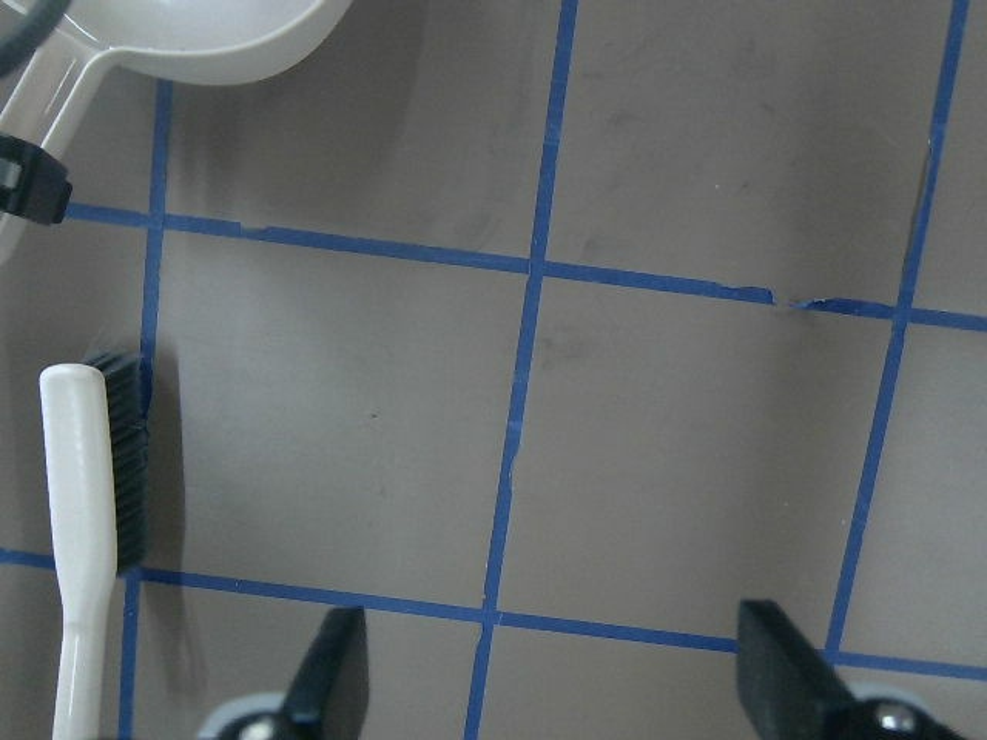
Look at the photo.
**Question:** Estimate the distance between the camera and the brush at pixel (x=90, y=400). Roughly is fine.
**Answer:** 41 cm.

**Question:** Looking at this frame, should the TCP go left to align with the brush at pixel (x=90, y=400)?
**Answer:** Yep.

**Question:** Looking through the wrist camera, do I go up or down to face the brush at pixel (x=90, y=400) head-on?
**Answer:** Up.

